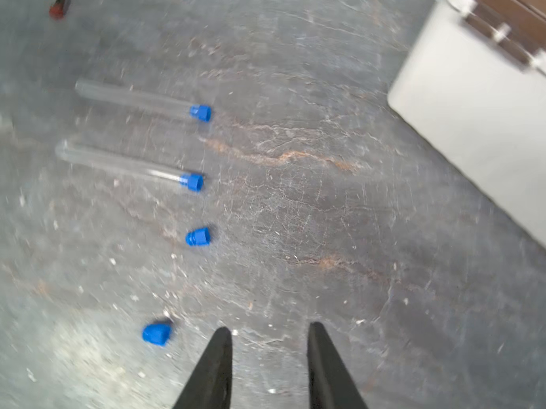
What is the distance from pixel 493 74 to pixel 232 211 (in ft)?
0.795

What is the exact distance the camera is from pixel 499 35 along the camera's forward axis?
0.586 feet

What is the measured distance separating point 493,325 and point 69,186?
437 millimetres

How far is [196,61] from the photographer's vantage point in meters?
0.326

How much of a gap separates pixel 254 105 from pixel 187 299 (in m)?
0.211

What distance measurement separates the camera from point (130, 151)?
0.287 metres

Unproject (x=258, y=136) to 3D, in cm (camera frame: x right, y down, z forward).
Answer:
(-1.7, -7.3, 30.1)

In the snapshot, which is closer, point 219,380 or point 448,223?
point 219,380

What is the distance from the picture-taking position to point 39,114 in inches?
11.61

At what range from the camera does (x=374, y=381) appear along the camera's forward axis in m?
0.239

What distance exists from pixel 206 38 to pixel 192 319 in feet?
1.031

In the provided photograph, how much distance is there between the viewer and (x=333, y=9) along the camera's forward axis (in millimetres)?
364

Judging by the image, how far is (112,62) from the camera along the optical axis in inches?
12.60

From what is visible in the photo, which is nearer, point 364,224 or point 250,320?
point 250,320

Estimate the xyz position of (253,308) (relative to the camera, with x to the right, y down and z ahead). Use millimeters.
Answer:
(-18, 89, 249)

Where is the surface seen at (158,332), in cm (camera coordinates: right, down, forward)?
(-10.1, 10.5, 23.5)

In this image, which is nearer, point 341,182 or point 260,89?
point 341,182

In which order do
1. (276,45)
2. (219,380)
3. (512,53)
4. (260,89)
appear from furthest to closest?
(276,45) → (260,89) → (512,53) → (219,380)

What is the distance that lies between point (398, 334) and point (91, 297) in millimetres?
285

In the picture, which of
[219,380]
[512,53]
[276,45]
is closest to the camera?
[219,380]

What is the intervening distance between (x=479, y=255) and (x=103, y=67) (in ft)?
1.531

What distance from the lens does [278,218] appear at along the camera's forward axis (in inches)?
10.82

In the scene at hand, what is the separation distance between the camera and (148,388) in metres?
0.227
